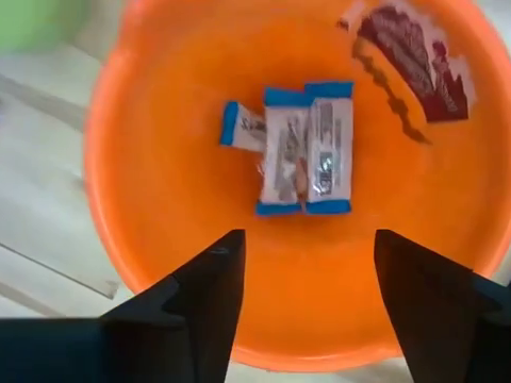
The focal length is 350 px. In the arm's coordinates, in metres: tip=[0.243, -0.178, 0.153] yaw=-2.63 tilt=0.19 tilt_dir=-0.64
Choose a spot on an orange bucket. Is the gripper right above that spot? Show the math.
Orange bucket: at (205, 51)
Where the gripper would land: (316, 183)
Error right in the picture: about -0.053 m
Error up in the picture: about 0.072 m
Picture right, in the arm's axes = (cos(yaw), sin(yaw)) = (cos(-2.63), sin(-2.63)) = (-0.872, -0.490)
Picture up, in the arm's axes = (-sin(yaw), cos(yaw)) = (0.490, -0.872)
Move = error right * picture right + error up * picture up = -0.053 * (-0.872, -0.490) + 0.072 * (0.490, -0.872) = (0.081, -0.037) m
New position = tip + move = (0.243, -0.178) + (0.081, -0.037) = (0.324, -0.215) m
Length of the move = sqrt(0.081^2 + (-0.037)^2) = 0.089 m
Lined up (within 0.02 m)? 0.089 >= 0.02, so no
